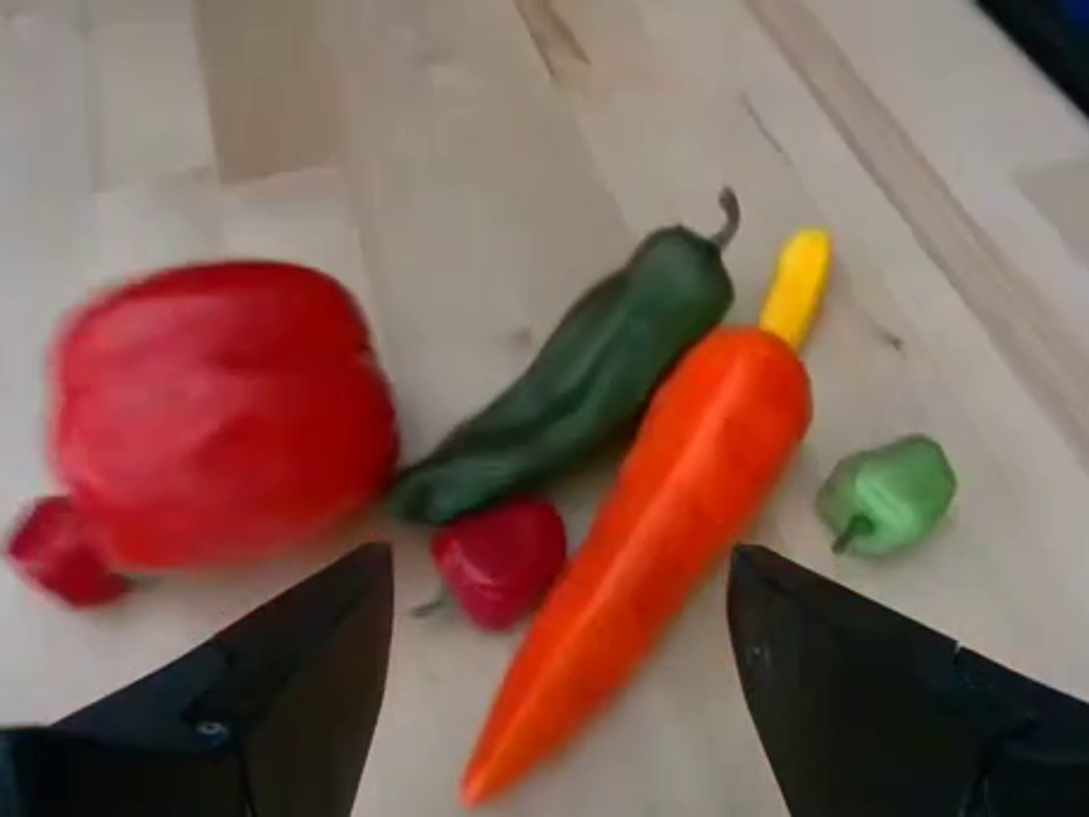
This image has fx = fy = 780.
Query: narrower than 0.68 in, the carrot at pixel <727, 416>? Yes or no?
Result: No.
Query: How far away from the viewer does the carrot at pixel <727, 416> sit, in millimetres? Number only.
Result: 197
